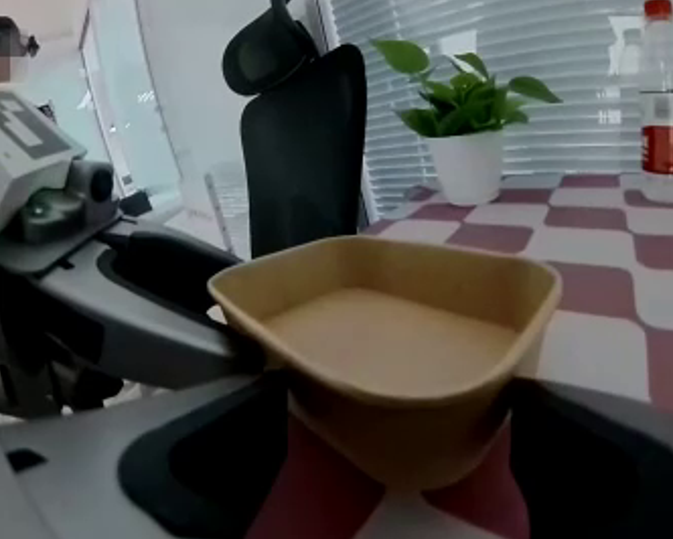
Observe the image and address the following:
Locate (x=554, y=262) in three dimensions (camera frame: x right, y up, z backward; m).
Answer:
(0.174, 0.002, -0.207)

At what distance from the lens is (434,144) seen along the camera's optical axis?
0.339 metres

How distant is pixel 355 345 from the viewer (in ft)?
0.432

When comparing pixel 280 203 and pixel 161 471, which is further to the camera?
pixel 280 203

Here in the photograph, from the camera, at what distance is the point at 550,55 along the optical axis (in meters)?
0.324

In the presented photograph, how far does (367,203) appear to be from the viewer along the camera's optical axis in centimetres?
72.0

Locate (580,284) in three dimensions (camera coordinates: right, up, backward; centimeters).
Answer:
(17.1, -1.5, -17.4)

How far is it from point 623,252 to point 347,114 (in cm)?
36.8

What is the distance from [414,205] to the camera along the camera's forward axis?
1.402 feet

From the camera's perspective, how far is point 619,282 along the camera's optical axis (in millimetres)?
158

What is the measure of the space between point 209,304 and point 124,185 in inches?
129.72

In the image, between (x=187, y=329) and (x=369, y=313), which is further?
(x=369, y=313)

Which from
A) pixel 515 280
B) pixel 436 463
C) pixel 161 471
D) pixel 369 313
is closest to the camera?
pixel 161 471

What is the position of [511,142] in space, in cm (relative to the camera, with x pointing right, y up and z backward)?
(29.5, 21.7, -43.7)

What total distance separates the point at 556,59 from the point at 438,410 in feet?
1.735

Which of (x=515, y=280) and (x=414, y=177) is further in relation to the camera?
(x=414, y=177)

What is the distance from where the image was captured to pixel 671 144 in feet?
0.584

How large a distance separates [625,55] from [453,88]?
0.288 m

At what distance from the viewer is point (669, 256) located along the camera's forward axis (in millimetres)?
152

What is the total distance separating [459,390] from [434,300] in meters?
0.077

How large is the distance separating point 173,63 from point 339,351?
1.371 m

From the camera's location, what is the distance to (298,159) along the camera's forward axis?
535 mm

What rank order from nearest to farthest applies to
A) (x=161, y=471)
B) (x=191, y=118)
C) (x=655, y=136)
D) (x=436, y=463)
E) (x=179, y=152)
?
(x=161, y=471), (x=436, y=463), (x=655, y=136), (x=191, y=118), (x=179, y=152)
